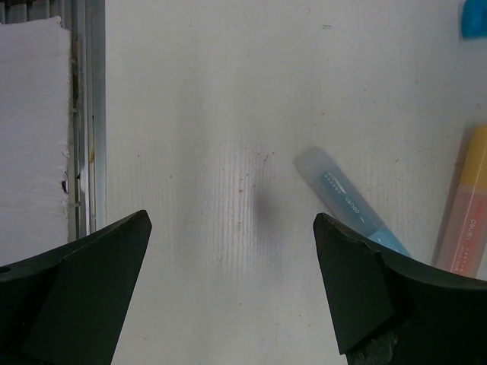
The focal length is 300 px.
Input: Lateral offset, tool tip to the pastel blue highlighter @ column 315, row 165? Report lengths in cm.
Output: Right by 6.0 cm
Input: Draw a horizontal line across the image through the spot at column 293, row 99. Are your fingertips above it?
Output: No
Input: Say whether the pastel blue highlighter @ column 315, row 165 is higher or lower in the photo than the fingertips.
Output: Higher
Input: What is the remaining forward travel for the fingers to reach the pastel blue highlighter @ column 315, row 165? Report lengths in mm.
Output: About 73 mm
